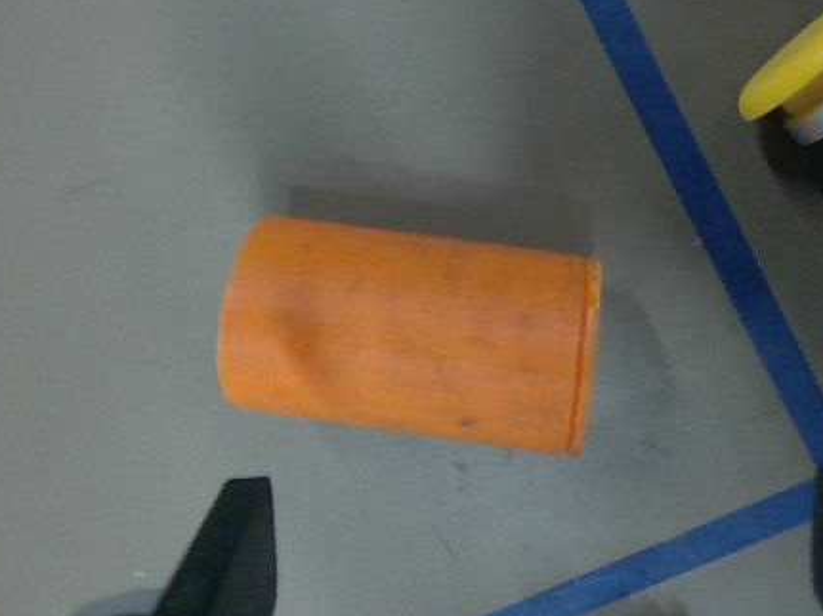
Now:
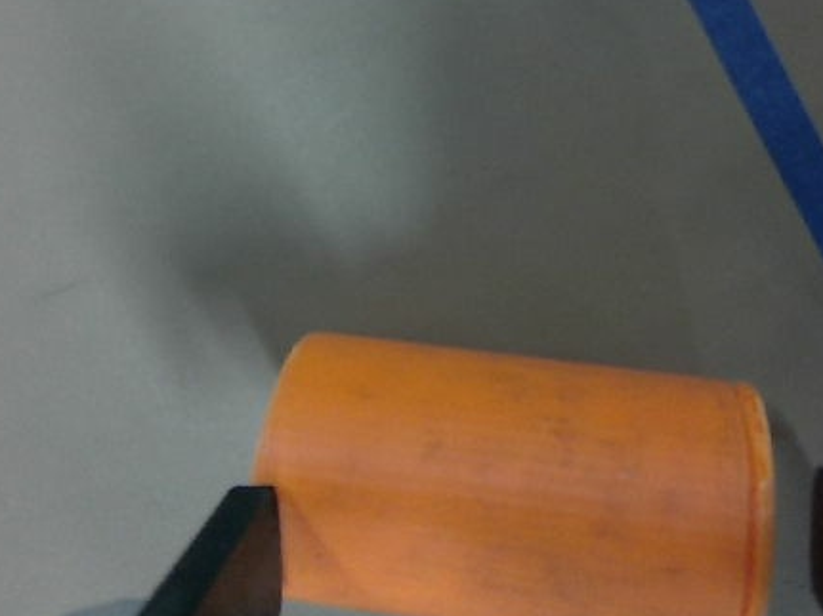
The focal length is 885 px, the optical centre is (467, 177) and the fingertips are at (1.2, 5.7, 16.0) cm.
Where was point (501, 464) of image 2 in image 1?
[405, 294]
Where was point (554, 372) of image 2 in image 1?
[450, 243]
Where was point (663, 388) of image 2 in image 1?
[530, 251]
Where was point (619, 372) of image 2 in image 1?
[502, 243]
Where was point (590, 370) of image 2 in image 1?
[480, 240]
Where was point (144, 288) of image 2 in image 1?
[148, 187]
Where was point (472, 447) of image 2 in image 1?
[385, 283]
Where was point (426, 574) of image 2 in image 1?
[348, 376]
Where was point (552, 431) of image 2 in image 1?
[444, 275]
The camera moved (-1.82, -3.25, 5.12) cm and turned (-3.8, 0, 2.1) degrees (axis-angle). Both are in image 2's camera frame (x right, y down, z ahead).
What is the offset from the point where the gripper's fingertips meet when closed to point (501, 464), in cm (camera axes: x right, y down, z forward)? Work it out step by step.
In image 1: (405, 294)
Lens distortion: small
Without the rotation = (405, 294) rotated by (3.8, 0, -2.1) degrees = (409, 237)
Disparity in y = 237 - 464 = -227 px
Pixels from centre = 237 - 177 = 60 px
Depth = (focal length * move down - pixels from centre * move ahead) / disparity = (885 * (-3.25) - 60 * 5.12) / (-227) = (-2876.25 - 307.2) / (-227) = -3183.45 / (-227) = 14.0 cm
Right of the camera = (x - centre x) * depth / focal length = (501 - 467) * 14.0 / 885 = 0.5 cm
Down from the camera = (y - centre y) * depth / focal length = (464 - 177) * 14.0 / 885 = 4.5 cm
Offset = (right, down, depth) - fingertips = (0.5, 4.5, 14.0) - (1.2, 5.7, 16.0) = (-0.7, -1.2, -2.0) cm
If I closed now, would that point be between the fingertips? maybe
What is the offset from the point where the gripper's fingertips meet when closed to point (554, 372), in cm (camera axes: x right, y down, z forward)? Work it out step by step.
In image 1: (450, 243)
Lens distortion: small
Without the rotation = (450, 243) rotated by (3.8, 0, -2.1) degrees = (451, 185)
Disparity in y = 185 - 372 = -187 px
Pixels from centre = 185 - 177 = 8 px
Depth = (focal length * move down - pixels from centre * move ahead) / disparity = (885 * (-3.25) - 8 * 5.12) / (-187) = (-2876.25 - 40.96) / (-187) = -2917.21 / (-187) = 15.6 cm
Right of the camera = (x - centre x) * depth / focal length = (554 - 467) * 15.6 / 885 = 1.5 cm
Down from the camera = (y - centre y) * depth / focal length = (372 - 177) * 15.6 / 885 = 3.4 cm
Offset = (right, down, depth) - fingertips = (1.5, 3.4, 15.6) - (1.2, 5.7, 16.0) = (0.3, -2.3, -0.4) cm
If I closed now, would that point be between the fingertips? no
